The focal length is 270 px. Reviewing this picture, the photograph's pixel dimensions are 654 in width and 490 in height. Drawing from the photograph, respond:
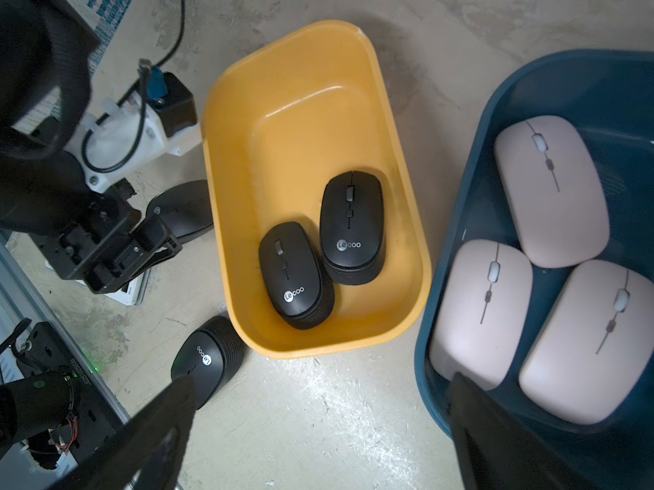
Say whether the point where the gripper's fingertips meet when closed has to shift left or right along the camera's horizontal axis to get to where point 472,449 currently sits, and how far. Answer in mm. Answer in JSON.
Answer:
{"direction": "right", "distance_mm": 46}

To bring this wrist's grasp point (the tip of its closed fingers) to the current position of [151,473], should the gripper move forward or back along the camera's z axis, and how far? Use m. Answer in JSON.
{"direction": "back", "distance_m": 0.018}

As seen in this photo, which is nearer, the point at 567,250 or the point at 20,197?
the point at 20,197

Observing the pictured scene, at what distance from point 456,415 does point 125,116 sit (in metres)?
0.237

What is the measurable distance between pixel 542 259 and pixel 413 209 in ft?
0.359

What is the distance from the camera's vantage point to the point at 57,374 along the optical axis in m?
0.337

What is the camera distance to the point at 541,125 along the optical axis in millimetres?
213

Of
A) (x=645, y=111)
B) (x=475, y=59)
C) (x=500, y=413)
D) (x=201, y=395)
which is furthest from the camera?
(x=201, y=395)

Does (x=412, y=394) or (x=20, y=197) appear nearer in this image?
(x=20, y=197)

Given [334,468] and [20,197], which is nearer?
[20,197]

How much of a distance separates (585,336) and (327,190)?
0.218m

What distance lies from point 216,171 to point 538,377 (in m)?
0.305

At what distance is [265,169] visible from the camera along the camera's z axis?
1.007 ft

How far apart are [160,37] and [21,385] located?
0.433 m

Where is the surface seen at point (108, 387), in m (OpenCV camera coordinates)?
(-0.276, 0.167, 0.341)

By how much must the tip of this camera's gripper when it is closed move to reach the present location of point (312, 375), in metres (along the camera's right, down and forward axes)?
(-0.013, 0.070, 0.178)

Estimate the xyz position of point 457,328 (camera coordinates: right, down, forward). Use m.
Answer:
(0.101, 0.060, 0.218)

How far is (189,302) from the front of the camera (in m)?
0.318

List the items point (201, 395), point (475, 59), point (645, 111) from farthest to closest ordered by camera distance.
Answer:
point (201, 395)
point (475, 59)
point (645, 111)

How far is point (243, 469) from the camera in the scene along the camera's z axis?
28.4 cm

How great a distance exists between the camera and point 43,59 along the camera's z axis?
122mm

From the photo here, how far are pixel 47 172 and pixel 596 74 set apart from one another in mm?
352

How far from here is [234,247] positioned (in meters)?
0.250

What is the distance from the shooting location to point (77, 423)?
0.336 meters

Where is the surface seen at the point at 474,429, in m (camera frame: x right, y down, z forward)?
(0.044, 0.052, 0.084)

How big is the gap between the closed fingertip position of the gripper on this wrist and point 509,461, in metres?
0.053

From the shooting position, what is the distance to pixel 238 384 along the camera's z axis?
0.294 m
